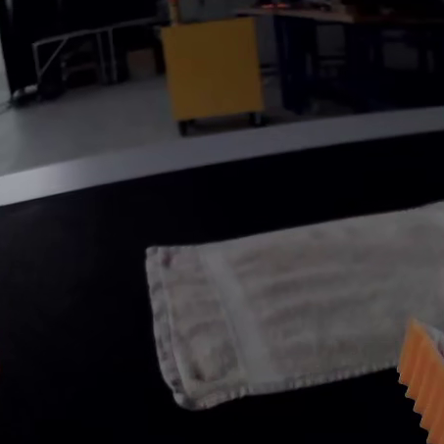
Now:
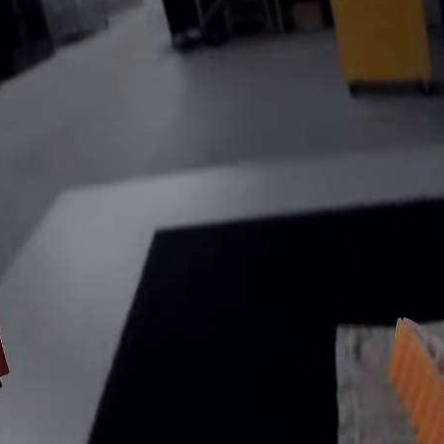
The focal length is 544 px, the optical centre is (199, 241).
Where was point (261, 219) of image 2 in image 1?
[79, 190]
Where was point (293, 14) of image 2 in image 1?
[128, 61]
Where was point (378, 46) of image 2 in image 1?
[209, 82]
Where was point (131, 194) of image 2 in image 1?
out of view
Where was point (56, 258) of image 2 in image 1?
out of view
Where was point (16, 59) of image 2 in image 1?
out of view
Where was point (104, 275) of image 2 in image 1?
out of view
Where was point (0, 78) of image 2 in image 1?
out of view
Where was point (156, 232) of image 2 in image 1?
out of view
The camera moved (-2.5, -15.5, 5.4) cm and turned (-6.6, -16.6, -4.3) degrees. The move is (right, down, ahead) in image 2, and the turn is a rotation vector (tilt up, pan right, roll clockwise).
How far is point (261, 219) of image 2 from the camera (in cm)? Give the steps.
In image 1: (79, 190)
Lens distortion: small
Corrected for the turn = (79, 190) rotated by (6.6, 16.6, 4.3) degrees = (244, 124)
Disparity in y = 124 - 219 = -95 px
Pixels from centre = 124 - 241 = -117 px
Depth = (focal length × move down - pixels from centre × move ahead) / disparity = (544 × (-15.5) - (-117) × 5.4) / (-95) = (-8432 - (-631.8)) / (-95) = -7800.2 / (-95) = 82.1 cm
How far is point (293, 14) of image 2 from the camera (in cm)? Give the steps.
In image 1: (128, 61)
Lens distortion: too large to triangulate
Estimated depth ≈ 619.8 cm
